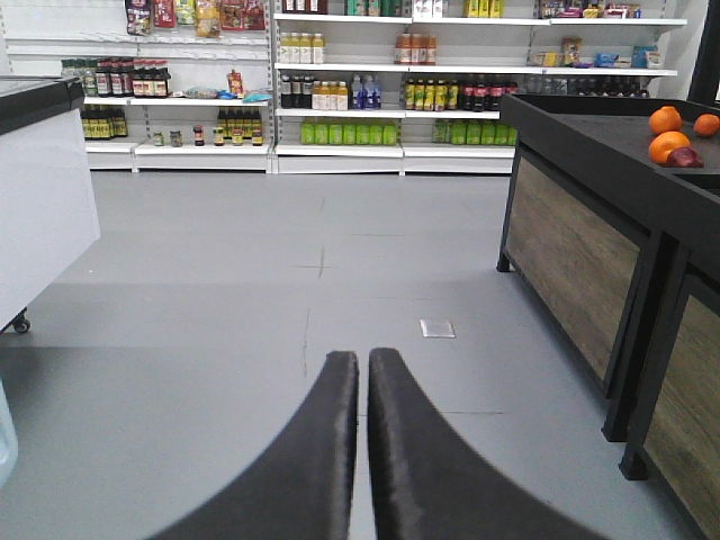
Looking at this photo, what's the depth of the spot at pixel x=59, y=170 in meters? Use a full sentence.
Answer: The distance from the camera to the spot at pixel x=59, y=170 is 1.59 m.
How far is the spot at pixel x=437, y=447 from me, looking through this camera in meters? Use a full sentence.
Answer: The depth of the spot at pixel x=437, y=447 is 0.08 m.
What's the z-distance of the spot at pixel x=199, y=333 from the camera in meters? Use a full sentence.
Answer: The spot at pixel x=199, y=333 appears at a camera distance of 1.96 m.
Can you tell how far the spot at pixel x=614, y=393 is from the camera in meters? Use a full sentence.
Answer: In this image, the depth of the spot at pixel x=614, y=393 is roughly 1.45 m.
